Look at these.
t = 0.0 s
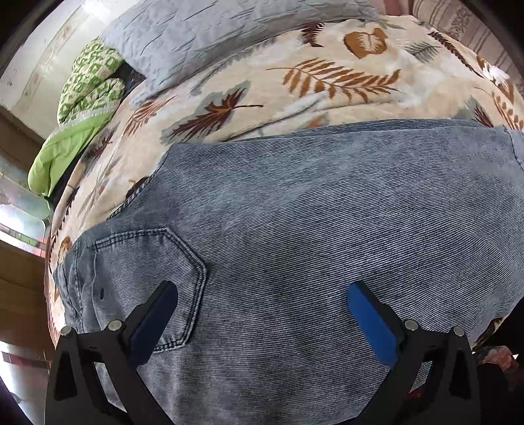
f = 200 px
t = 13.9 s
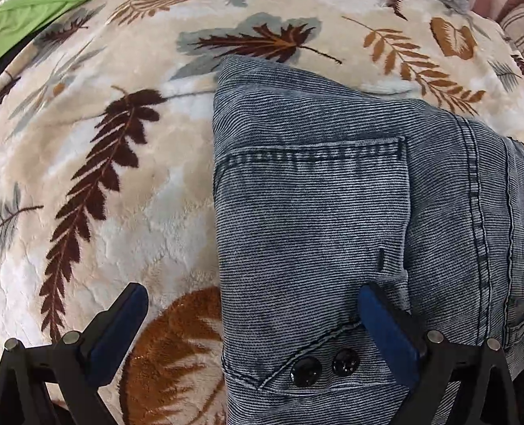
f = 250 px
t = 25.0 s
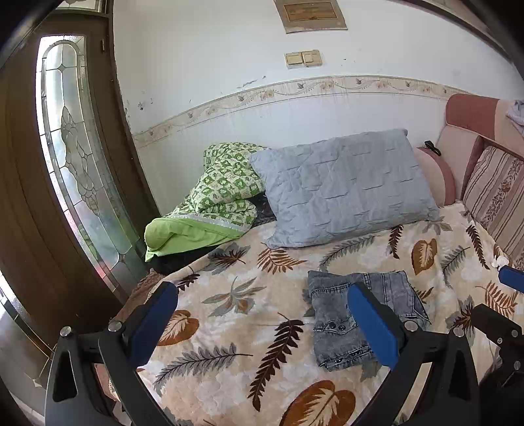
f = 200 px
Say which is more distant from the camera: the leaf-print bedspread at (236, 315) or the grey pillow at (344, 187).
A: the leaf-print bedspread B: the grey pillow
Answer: B
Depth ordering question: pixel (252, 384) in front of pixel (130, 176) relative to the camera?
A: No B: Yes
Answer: B
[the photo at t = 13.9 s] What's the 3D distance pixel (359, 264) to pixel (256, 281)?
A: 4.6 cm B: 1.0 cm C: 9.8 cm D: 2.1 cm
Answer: A
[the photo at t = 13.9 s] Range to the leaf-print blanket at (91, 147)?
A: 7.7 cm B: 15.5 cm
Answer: B
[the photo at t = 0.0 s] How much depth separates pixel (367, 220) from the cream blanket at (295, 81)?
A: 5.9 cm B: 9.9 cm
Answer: B
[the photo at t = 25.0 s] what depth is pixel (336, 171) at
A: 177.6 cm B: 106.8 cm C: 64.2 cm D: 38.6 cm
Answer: C
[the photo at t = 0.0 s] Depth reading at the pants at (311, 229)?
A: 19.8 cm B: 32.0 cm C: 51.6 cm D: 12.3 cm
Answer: D
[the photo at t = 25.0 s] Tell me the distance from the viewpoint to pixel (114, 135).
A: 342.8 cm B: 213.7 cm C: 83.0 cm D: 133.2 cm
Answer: C
